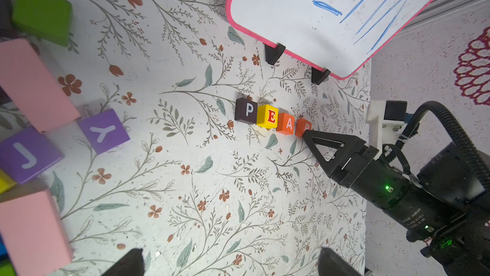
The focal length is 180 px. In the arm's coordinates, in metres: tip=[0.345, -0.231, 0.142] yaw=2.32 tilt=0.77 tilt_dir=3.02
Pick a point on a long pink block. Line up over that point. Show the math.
Long pink block: at (26, 218)
Where the gripper would land: (161, 200)
Gap right in the image: about -0.101 m
Gap up in the image: about 0.006 m, after correcting for the viewing angle (in raw pixels, the point is below the landing spot)
Image right, in the arm's axes = (cos(yaw), sin(yaw)) = (cos(2.32), sin(2.32)) = (-0.681, 0.732)
Image up, in the arm's axes = (-sin(yaw), cos(yaw)) = (-0.732, -0.681)
Move = gap right * image right + gap up * image up = -0.101 * (-0.681, 0.732) + 0.006 * (-0.732, -0.681) = (0.064, -0.078) m
New position = tip + move = (0.345, -0.231) + (0.064, -0.078) = (0.409, -0.309) m
Distance to move = sqrt(0.064^2 + (-0.078)^2) = 0.101 m
Lined up before the move (within 0.02 m)? 0.101 >= 0.02, so no
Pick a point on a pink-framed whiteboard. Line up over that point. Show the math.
Pink-framed whiteboard: at (333, 27)
Where the gripper would land: (161, 200)
Gap right in the image: about 0.241 m
Gap up in the image: about 0.234 m
Image right, in the arm's axes = (cos(yaw), sin(yaw)) = (cos(2.32), sin(2.32)) = (-0.681, 0.732)
Image up, in the arm's axes = (-sin(yaw), cos(yaw)) = (-0.732, -0.681)
Move = gap right * image right + gap up * image up = 0.241 * (-0.681, 0.732) + 0.234 * (-0.732, -0.681) = (-0.335, 0.017) m
New position = tip + move = (0.345, -0.231) + (-0.335, 0.017) = (0.010, -0.214) m
Distance to move = sqrt((-0.335)^2 + 0.017^2) = 0.335 m
Lined up before the move (within 0.02 m)? 0.335 >= 0.02, so no
